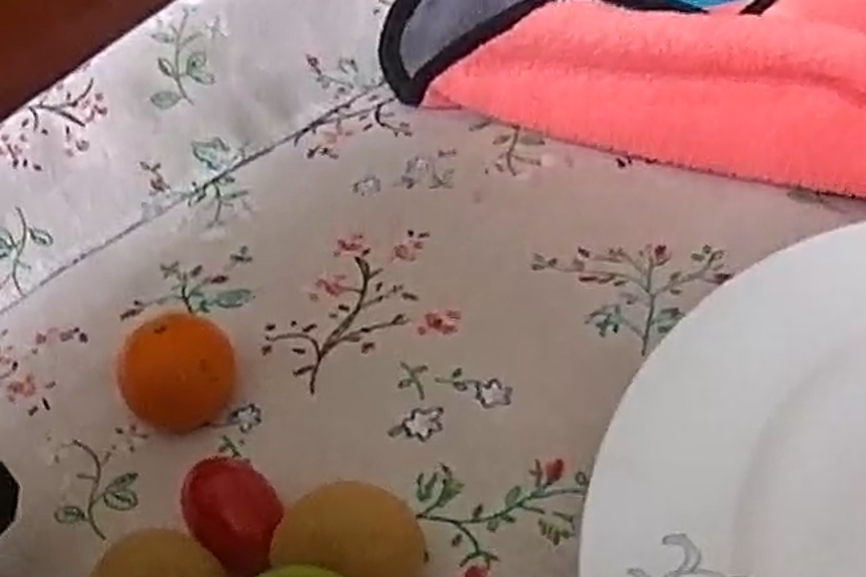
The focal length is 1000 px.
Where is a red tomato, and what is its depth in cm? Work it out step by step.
Pixel: (233, 513)
Endpoints: (202, 544), (268, 480)
Size in pixels = √((268 - 202)² + (544 - 480)²) = 92 px
Actual size ≈ 2.0 cm
Depth = focal length × actual size / size in pixels = 1000 × 2.0 / 92 = 21.7 cm
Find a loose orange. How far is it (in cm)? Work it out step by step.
Pixel: (176, 369)
Endpoints: (115, 379), (239, 364)
Size in pixels = √((239 - 115)² + (379 - 364)²) = 125 px
Actual size ≈ 3.2 cm
Depth = focal length × actual size / size in pixels = 1000 × 3.2 / 125 = 25.6 cm
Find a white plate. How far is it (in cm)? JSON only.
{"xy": [745, 465], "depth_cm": 19.3}
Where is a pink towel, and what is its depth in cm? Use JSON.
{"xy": [826, 92], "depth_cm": 24.6}
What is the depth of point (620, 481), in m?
0.192
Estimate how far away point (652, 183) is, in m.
0.275
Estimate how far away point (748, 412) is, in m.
0.200
